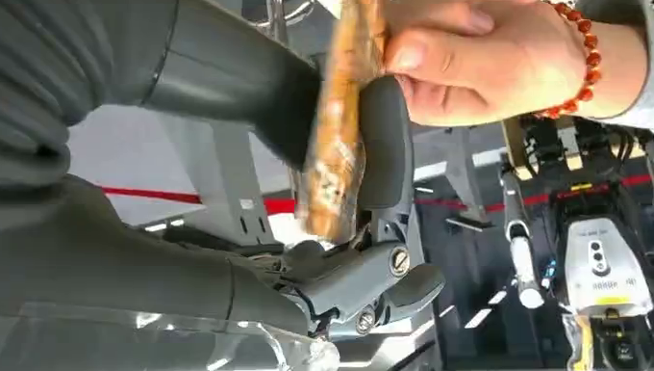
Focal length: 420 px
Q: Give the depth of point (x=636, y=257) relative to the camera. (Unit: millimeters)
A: 1507 millimeters.
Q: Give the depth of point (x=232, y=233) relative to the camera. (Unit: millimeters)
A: 1162 millimeters.
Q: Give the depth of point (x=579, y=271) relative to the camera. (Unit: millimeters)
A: 1603 millimeters.
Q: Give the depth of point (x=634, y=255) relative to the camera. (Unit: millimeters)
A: 1508 millimeters.
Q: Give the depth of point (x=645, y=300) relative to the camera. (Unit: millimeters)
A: 1486 millimeters.
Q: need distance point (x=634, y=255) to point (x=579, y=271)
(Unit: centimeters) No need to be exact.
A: 20 centimeters.
